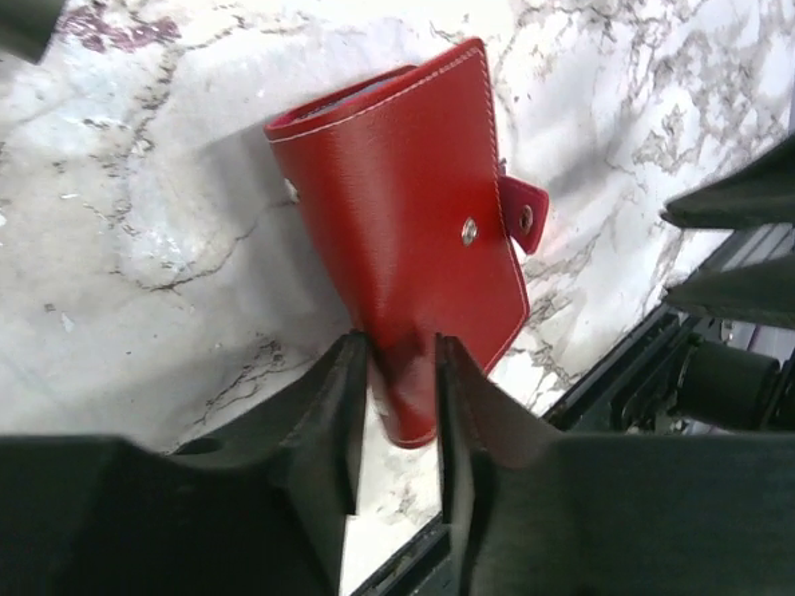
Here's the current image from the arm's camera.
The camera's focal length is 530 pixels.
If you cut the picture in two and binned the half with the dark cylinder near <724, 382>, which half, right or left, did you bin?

right

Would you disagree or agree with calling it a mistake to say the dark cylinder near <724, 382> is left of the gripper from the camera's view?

agree

